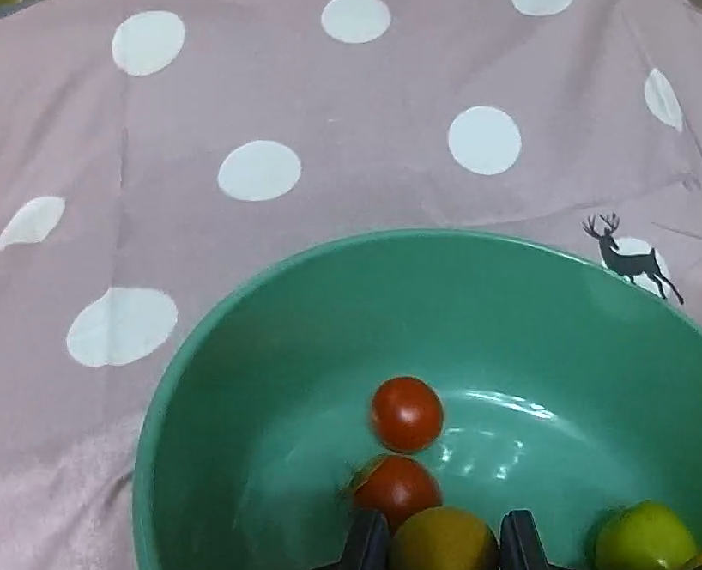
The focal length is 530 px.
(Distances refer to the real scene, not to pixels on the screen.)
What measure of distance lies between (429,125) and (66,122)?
12.56 inches

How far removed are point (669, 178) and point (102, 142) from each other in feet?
1.657

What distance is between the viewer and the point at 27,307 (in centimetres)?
28.3

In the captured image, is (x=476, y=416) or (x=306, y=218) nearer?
(x=476, y=416)

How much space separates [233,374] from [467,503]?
0.102 metres

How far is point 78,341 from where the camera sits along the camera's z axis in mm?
260

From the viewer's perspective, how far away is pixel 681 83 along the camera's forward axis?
43.3 cm

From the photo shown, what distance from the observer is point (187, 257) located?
33.4cm

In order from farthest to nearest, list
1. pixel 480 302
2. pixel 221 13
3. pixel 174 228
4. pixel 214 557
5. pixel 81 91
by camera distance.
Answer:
pixel 221 13, pixel 81 91, pixel 174 228, pixel 480 302, pixel 214 557

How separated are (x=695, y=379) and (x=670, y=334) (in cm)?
2.1

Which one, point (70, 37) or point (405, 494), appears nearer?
point (405, 494)

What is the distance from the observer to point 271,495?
17.4 cm

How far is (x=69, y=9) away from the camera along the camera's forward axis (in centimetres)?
39.2

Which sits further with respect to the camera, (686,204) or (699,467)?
(686,204)

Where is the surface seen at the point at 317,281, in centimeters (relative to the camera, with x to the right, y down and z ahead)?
(-1.2, -0.1, 18.6)

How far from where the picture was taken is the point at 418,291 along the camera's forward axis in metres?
0.208

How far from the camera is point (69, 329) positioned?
0.268 meters

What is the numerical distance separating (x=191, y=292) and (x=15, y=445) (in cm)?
13.7

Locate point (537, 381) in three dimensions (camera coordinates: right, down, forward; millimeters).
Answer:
(81, 41, 216)

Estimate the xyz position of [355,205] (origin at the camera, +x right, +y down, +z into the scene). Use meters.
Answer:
(0.002, -0.061, 0.405)

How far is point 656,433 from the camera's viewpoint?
18.3 cm

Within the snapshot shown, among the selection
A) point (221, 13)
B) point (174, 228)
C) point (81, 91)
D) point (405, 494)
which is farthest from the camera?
point (221, 13)

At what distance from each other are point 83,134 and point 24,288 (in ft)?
0.548
